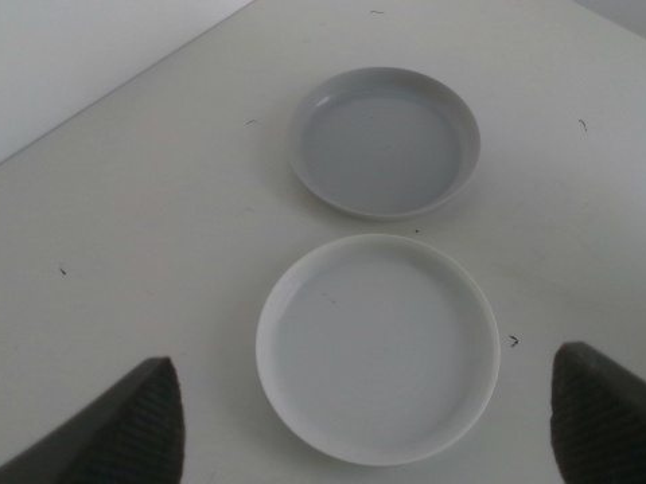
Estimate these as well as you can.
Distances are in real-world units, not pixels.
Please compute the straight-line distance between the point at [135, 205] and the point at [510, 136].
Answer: approx. 385 millimetres
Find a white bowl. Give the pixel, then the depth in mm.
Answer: [378, 344], 489 millimetres
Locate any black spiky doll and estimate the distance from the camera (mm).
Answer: not in frame
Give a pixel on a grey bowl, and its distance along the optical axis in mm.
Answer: [385, 140], 635 millimetres
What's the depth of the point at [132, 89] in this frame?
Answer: approx. 684 millimetres
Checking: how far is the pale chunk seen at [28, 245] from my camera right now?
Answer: not in frame
